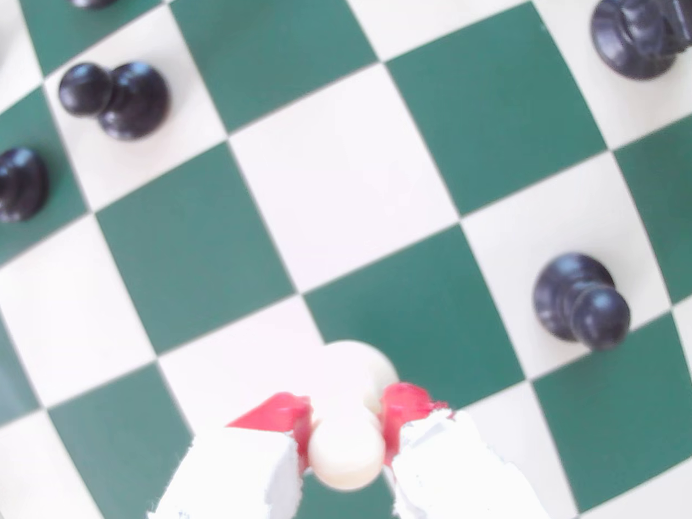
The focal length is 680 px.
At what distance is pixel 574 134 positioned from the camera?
135 millimetres

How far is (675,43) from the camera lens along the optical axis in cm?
11.0

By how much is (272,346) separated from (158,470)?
0.143 feet

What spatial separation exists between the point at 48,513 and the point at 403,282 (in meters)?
0.114

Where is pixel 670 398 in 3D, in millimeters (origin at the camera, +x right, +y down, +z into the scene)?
(75, 32, 136)

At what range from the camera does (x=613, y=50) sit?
12.9 cm

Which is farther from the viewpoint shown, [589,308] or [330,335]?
[330,335]

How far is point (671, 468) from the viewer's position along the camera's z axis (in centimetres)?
13.7

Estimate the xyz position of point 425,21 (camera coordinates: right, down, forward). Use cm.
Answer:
(1.7, -5.1, 13.7)

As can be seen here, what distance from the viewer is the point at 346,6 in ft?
0.456

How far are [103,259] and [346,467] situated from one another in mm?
83

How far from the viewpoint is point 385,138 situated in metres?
0.140

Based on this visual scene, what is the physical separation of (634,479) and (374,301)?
7.6 centimetres

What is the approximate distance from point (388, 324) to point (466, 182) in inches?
1.34

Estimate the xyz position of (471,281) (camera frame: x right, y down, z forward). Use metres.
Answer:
(0.026, 0.004, 0.140)

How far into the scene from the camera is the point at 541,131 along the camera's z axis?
136mm

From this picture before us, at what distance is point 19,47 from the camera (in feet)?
0.488

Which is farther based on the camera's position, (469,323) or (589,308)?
(469,323)

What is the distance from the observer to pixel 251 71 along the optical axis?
142mm

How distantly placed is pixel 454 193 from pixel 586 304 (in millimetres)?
40

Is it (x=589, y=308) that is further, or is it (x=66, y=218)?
(x=66, y=218)
